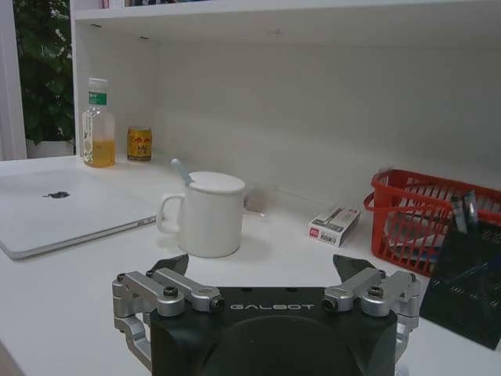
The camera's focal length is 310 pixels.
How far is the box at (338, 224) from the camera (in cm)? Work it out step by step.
Physical span ≈ 6.2 cm
Edge pixels: (315, 217), (351, 229)
Apparent span = √((351 − 315)² + (229 − 217)²) = 38 px
Depth = focal length × physical span ÷ apparent span = 310 × 6.2 ÷ 38 = 50.6 cm
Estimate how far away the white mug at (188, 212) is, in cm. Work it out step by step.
Physical span ≈ 11.1 cm
Edge pixels: (157, 210), (241, 217)
Apparent span = √((241 − 157)² + (217 − 210)²) = 84 px
Depth = focal length × physical span ÷ apparent span = 310 × 11.1 ÷ 84 = 41.0 cm
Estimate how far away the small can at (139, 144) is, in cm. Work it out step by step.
Physical span ≈ 8.5 cm
Edge pixels: (139, 128), (139, 160)
Apparent span = 160 − 128 = 32 px
Depth = focal length × physical span ÷ apparent span = 310 × 8.5 ÷ 32 = 82.3 cm
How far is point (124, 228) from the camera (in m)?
0.445
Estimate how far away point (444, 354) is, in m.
0.293
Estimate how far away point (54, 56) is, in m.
2.103
